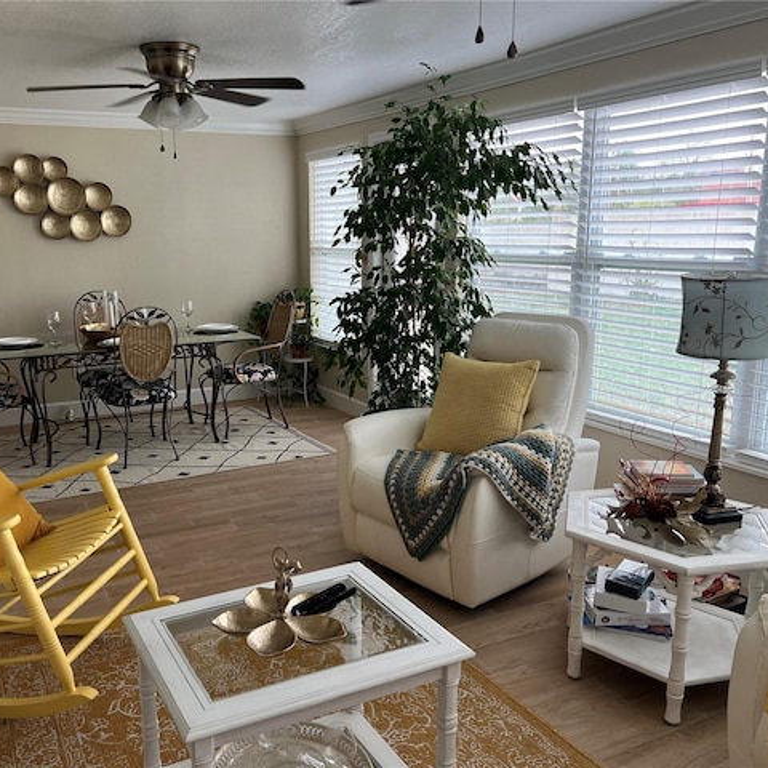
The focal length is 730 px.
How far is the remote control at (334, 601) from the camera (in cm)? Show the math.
Opposite edges: (314, 614), (357, 589)
True size parallel to the image plane ≈ 12.7 cm
Apparent size = sqrt((357 - 314)^2 + (614 - 589)^2) = 50 px
Depth = focal length * true size / apparent size = 730 * 12.7 / 50 = 185.4 cm
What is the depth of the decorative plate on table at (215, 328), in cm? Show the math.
Opposite edges: (192, 328), (238, 328)
True size parallel to the image plane ≈ 34.1 cm
Apparent size = 238 - 192 = 46 px
Depth = focal length * true size / apparent size = 730 * 34.1 / 46 = 541.2 cm
